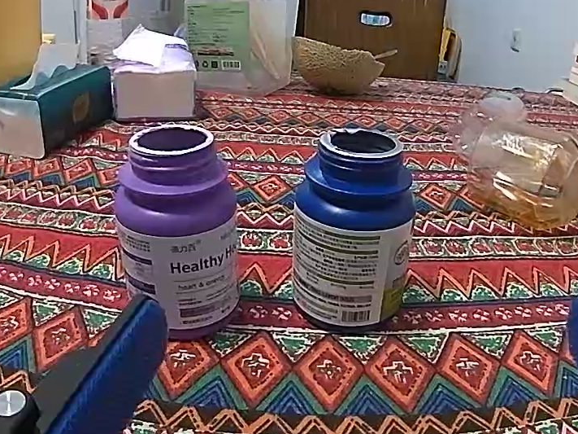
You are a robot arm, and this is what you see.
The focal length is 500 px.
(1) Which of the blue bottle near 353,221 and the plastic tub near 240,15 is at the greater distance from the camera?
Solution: Farther: the plastic tub
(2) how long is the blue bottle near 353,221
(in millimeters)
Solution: Around 108 mm, longest side.
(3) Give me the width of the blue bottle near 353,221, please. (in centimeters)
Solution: 5.7 cm or so.
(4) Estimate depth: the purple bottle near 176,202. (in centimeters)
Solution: I'd estimate 21.0 cm.
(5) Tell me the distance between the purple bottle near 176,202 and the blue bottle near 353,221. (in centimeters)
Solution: They're about 8.2 cm apart.
